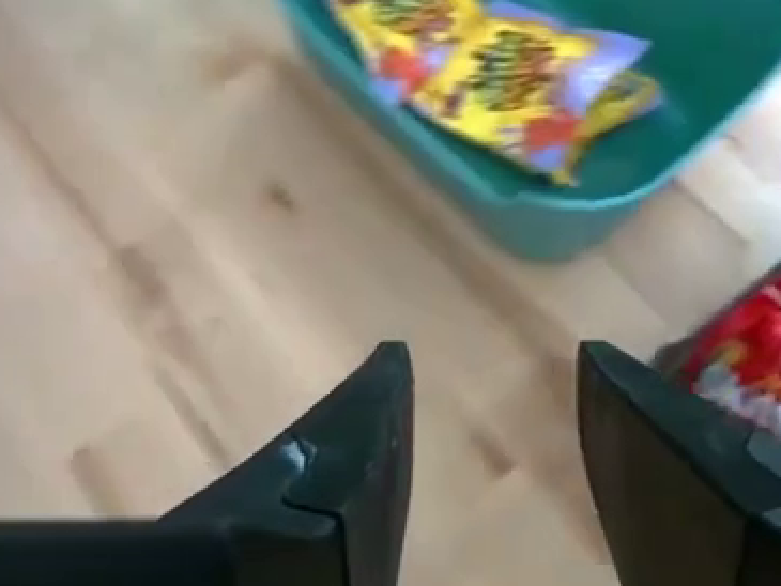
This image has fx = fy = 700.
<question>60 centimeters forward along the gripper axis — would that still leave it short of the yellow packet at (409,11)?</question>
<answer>no</answer>
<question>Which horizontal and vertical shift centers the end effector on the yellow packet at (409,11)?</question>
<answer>Adjust 2.8 centimeters left and 5.1 centimeters up.</answer>
